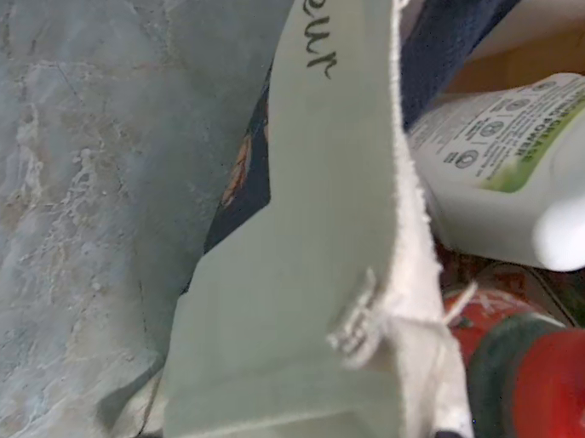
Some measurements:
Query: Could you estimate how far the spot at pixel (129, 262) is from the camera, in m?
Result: It's 0.270 m away.
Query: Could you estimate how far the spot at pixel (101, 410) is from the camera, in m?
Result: It's 0.262 m away.
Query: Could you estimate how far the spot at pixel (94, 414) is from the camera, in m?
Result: It's 0.260 m away.
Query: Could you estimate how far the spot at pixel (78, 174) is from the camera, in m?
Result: It's 0.265 m away.
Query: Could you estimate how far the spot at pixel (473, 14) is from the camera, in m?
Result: It's 0.125 m away.
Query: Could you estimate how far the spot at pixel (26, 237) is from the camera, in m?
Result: It's 0.256 m away.
